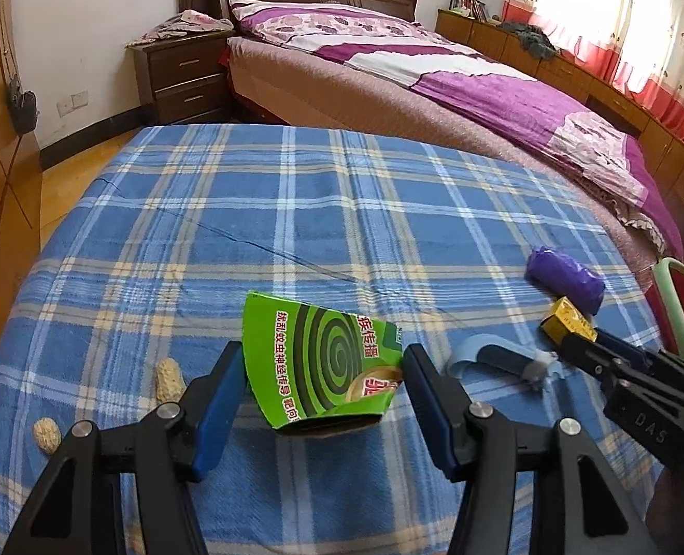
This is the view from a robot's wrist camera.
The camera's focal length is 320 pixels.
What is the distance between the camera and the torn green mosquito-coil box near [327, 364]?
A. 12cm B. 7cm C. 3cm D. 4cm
A.
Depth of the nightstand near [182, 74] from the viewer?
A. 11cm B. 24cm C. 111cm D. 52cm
C.
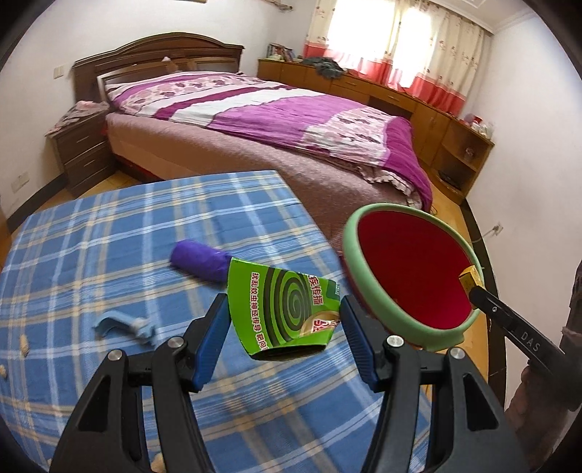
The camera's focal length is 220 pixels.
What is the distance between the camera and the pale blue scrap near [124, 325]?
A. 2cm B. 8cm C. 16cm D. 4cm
C.
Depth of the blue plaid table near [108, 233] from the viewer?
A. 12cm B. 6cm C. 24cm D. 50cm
C.
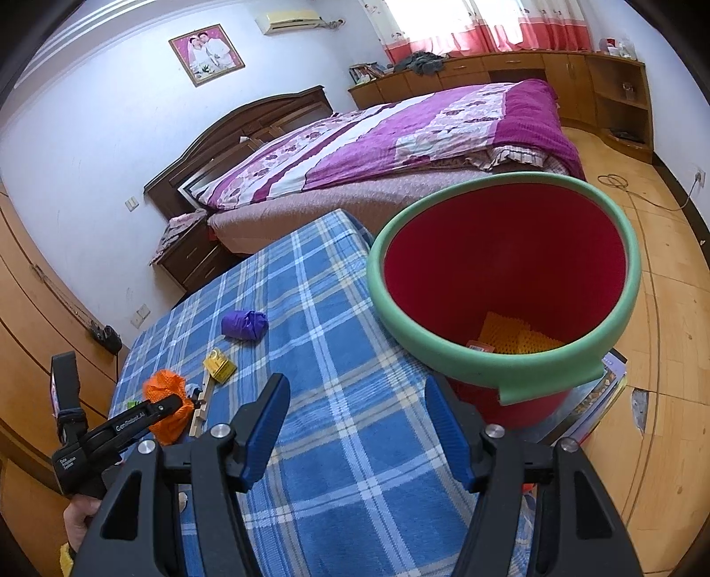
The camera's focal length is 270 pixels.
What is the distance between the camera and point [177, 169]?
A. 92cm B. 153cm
B.
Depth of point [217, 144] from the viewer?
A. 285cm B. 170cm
B.
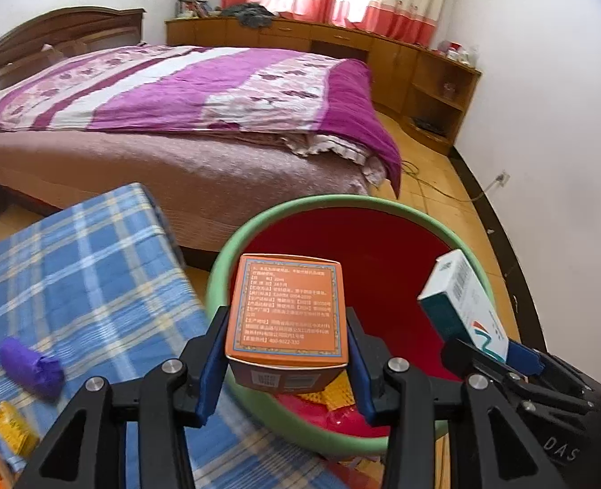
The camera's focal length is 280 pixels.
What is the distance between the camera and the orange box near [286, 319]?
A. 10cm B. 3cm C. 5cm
A.
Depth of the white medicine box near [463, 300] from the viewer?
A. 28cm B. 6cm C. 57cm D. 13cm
D.
